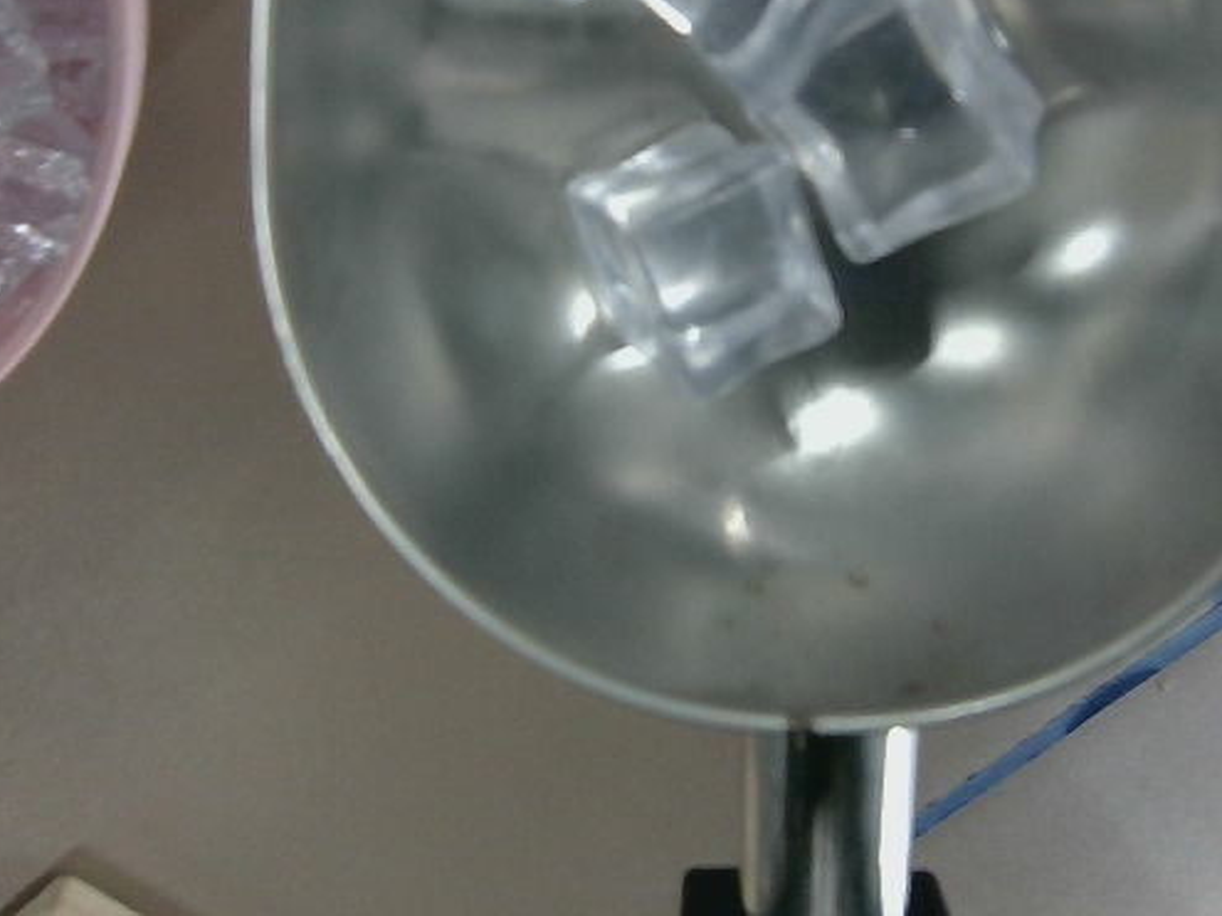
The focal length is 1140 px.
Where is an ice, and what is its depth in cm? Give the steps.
Position in the image: (707, 272)
Opposite edges: (601, 308), (804, 212)
Apparent span = √((804 - 601)² + (308 - 212)²) = 225 px
Actual span ≈ 2.9 cm
Depth = focal length × actual span / apparent span = 1140 × 2.9 / 225 = 14.7 cm
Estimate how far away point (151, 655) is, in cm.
34.1
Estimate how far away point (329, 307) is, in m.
0.14
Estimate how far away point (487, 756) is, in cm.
37.7
